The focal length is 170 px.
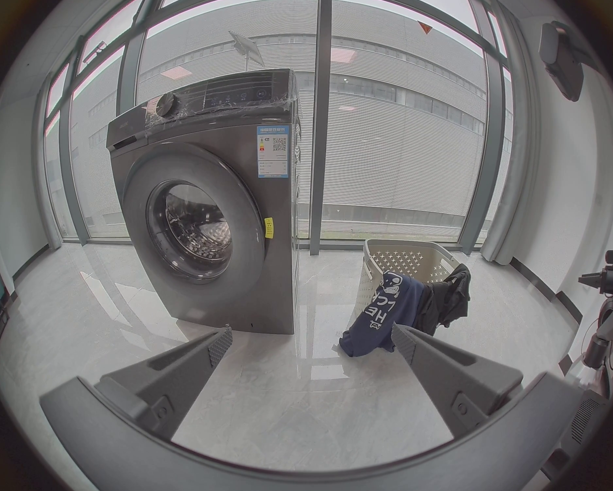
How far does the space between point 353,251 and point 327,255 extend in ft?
0.71

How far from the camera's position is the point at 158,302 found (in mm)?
725

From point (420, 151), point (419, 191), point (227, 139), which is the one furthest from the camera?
point (419, 191)

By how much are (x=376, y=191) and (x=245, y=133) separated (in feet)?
3.51

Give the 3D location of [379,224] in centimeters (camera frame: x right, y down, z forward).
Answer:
(57.8, -16.3, 127.6)

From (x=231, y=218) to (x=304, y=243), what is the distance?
2.933 feet

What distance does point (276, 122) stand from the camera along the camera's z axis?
0.968 ft

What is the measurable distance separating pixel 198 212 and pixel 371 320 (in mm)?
618

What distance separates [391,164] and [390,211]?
1.162ft

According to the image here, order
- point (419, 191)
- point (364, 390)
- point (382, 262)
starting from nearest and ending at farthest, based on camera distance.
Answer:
1. point (364, 390)
2. point (382, 262)
3. point (419, 191)

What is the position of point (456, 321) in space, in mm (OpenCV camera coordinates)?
(782, 400, 657)

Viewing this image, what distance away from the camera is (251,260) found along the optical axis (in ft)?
1.35

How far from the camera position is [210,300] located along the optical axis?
1.642ft

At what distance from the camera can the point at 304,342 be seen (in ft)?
2.07

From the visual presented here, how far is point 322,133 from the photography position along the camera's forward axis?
2.720ft

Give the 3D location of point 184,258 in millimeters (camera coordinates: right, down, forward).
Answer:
(-423, 45, 517)

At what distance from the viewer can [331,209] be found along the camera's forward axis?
1.22 metres

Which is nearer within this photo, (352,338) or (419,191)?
(352,338)

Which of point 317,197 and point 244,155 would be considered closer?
point 244,155

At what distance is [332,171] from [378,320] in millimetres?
951

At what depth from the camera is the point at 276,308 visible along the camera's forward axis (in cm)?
55.8

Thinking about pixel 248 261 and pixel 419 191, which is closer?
pixel 248 261

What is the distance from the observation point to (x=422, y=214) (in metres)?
1.23
